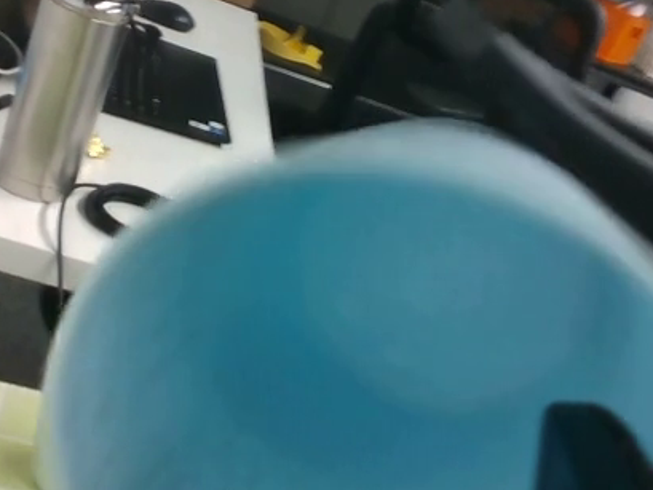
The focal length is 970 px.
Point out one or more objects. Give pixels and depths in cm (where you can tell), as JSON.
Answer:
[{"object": "steel flask", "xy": [64, 74], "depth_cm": 75.9}, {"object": "light blue cup", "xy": [407, 374]}]

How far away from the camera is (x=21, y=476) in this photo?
0.54 meters

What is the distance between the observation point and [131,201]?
847 millimetres

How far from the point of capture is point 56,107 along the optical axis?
2.529ft

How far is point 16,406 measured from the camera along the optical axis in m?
0.58

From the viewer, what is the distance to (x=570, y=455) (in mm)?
98

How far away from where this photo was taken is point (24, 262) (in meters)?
0.73

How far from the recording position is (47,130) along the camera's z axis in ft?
2.55
